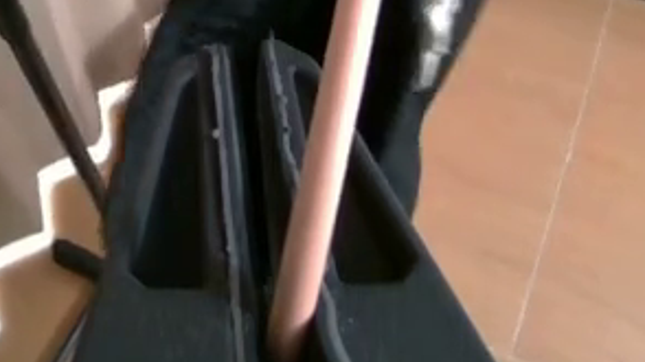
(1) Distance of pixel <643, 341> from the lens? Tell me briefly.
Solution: Roughly 1.23 m from the viewpoint.
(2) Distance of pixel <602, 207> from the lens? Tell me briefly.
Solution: Roughly 1.34 m from the viewpoint.
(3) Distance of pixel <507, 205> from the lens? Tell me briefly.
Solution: Roughly 1.34 m from the viewpoint.
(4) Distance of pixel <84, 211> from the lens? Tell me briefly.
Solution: Roughly 1.29 m from the viewpoint.
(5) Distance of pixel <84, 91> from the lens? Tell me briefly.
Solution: Roughly 1.25 m from the viewpoint.
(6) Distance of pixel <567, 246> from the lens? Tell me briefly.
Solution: Roughly 1.30 m from the viewpoint.
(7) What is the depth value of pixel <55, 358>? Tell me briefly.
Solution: Around 1.15 m.
